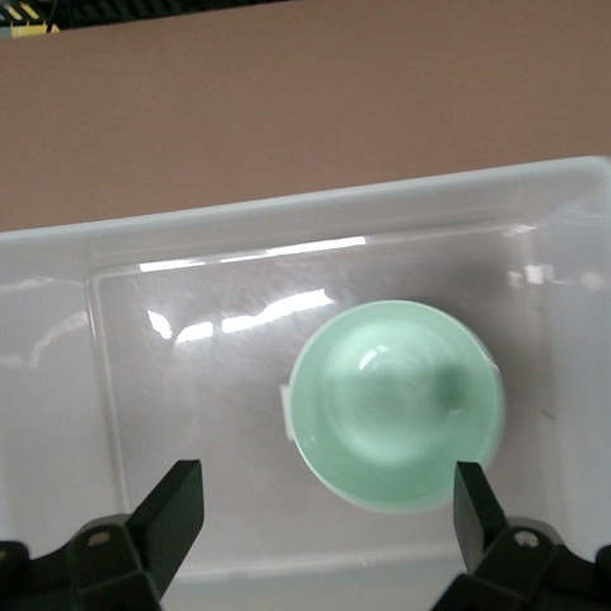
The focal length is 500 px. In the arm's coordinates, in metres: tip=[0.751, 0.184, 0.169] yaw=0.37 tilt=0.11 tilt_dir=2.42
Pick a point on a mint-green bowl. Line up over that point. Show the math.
Mint-green bowl: pixel (396, 387)
Spot straight below the gripper: (356, 406)
Gap right in the picture: about 0.026 m
Gap up in the picture: about 0.012 m
Picture right, in the arm's axes = (cos(yaw), sin(yaw)) = (cos(0.37), sin(0.37)) = (0.932, 0.362)
Picture up, in the arm's axes = (-sin(yaw), cos(yaw)) = (-0.362, 0.932)
Move = gap right * picture right + gap up * picture up = 0.026 * (0.932, 0.362) + 0.012 * (-0.362, 0.932) = (0.020, 0.021) m
New position = tip + move = (0.751, 0.184) + (0.020, 0.021) = (0.771, 0.205) m
Length of the move = sqrt(0.020^2 + 0.021^2) = 0.029 m
Already lined up (within 0.02 m)? 0.029 >= 0.02, so no
